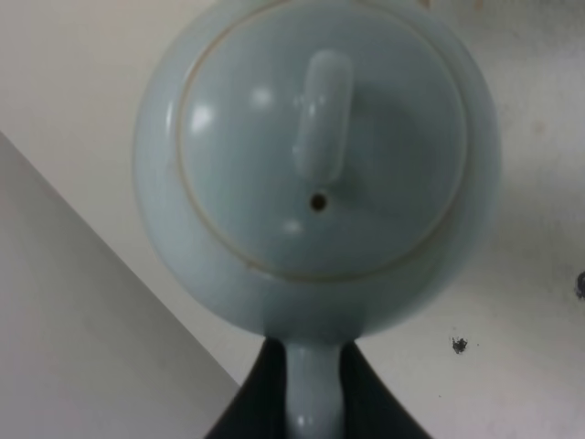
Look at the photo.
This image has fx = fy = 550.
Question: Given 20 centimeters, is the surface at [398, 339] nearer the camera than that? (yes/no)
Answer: No.

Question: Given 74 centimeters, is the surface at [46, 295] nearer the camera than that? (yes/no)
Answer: Yes.

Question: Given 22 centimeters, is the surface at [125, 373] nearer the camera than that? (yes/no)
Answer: No.

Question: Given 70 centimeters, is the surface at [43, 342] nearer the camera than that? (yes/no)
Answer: Yes.

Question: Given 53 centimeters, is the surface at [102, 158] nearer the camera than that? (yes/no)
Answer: Yes.

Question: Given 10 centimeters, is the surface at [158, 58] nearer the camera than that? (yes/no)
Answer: No.

